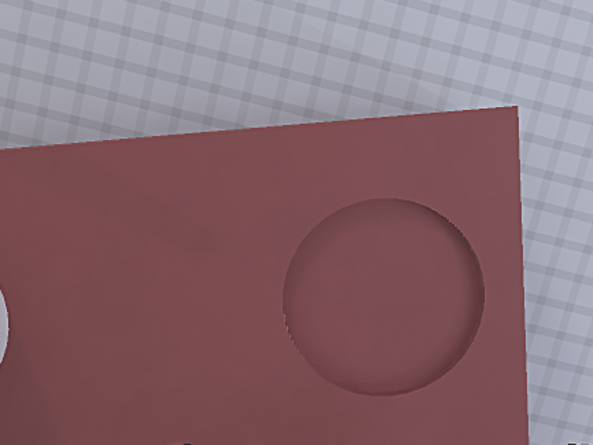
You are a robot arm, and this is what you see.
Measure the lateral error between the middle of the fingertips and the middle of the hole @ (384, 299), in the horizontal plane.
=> Roughly 25 mm
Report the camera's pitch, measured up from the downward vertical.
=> Roughly 7°
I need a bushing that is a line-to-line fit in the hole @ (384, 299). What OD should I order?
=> Roughly 52 mm
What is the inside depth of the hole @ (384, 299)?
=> Roughly 3 mm
